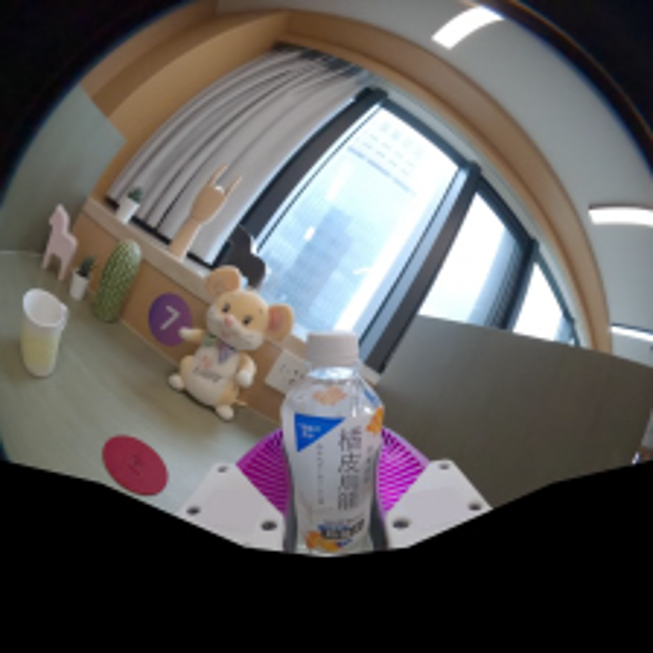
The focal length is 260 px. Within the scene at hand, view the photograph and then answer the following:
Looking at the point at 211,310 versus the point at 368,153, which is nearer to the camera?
the point at 211,310

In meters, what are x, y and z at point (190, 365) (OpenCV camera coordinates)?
(-0.254, 0.075, 0.424)

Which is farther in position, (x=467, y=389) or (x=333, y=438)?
(x=467, y=389)

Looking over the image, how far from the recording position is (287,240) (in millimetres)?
1148

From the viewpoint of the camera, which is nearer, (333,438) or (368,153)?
(333,438)

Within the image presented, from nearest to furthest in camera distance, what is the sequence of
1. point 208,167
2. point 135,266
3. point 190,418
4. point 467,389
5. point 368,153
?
point 467,389 < point 190,418 < point 135,266 < point 208,167 < point 368,153

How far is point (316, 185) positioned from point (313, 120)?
0.352m

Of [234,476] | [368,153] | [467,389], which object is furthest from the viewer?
[368,153]

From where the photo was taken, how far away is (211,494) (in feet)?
0.241

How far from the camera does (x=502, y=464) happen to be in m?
0.212

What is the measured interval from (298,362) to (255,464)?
1.496 ft

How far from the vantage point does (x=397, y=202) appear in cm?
123.8

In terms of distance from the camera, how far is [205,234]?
78.3 centimetres

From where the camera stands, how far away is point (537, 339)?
9.91 inches

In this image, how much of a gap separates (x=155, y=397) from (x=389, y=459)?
0.411 metres

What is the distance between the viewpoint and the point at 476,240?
1.313 m

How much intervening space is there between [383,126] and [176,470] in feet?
5.622

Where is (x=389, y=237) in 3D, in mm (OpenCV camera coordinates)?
(325, -462, 1259)

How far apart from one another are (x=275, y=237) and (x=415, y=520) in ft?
3.957

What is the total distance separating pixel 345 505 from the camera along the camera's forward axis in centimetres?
10.6

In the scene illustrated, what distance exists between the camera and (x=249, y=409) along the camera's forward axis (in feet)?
1.812

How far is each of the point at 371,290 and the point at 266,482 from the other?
1245 mm

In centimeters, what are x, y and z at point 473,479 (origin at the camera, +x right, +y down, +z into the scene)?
(18.6, 19.6, 23.7)
